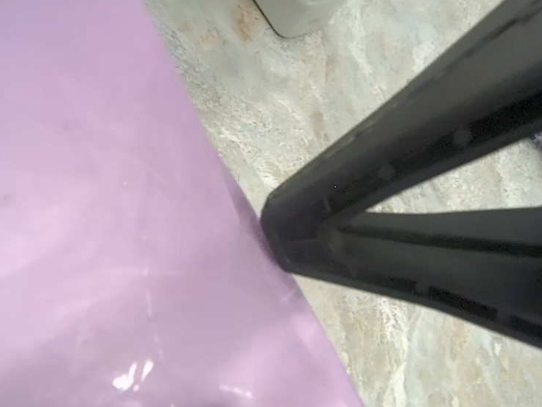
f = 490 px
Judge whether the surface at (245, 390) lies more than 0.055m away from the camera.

yep

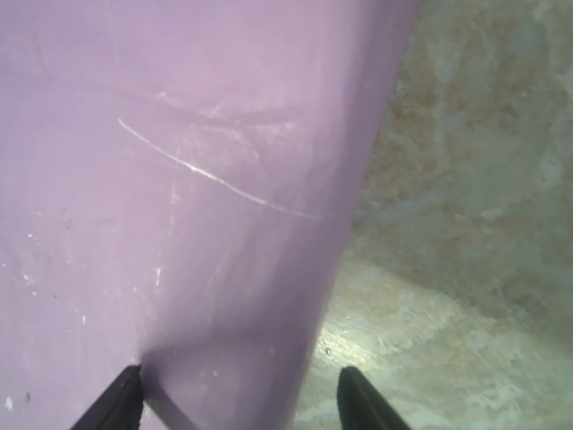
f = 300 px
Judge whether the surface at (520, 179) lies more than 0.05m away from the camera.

yep

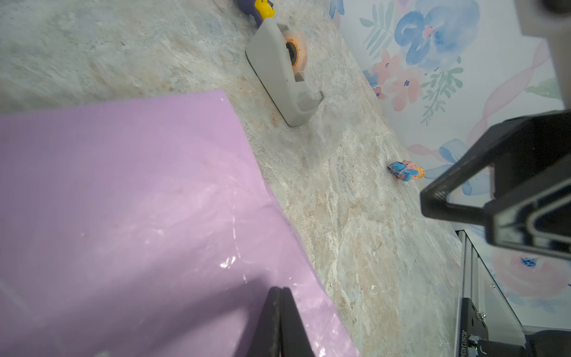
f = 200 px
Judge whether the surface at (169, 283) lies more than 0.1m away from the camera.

nope

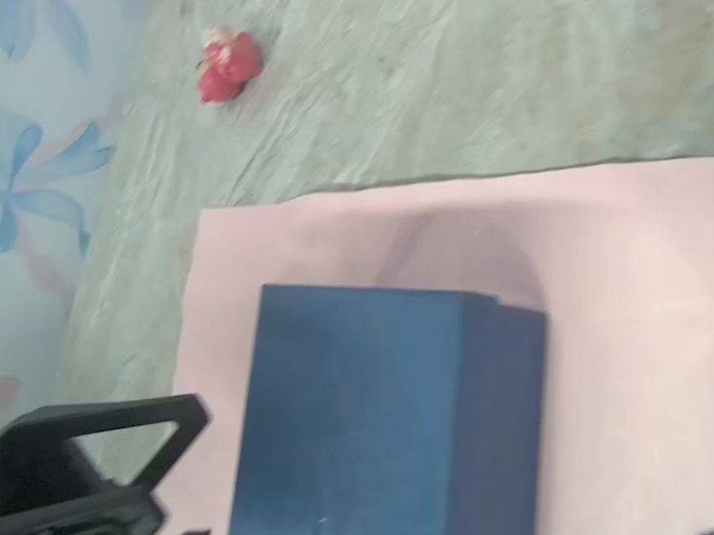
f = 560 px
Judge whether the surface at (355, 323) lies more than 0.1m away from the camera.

yep

